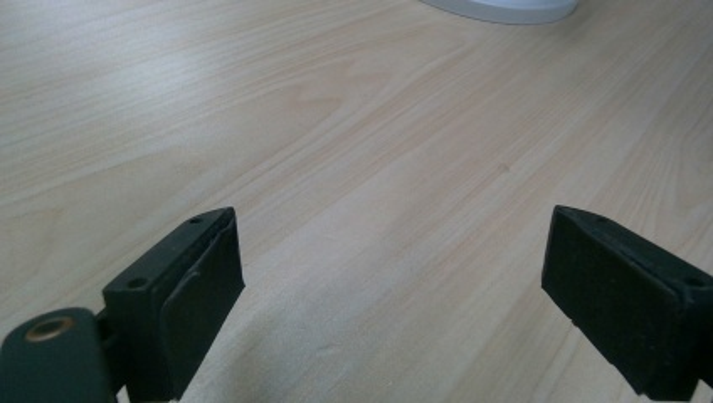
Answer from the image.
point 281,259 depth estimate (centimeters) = 14.3
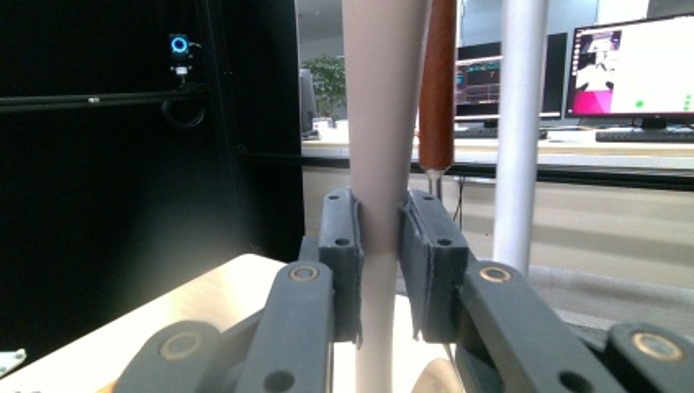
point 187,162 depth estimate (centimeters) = 156.7
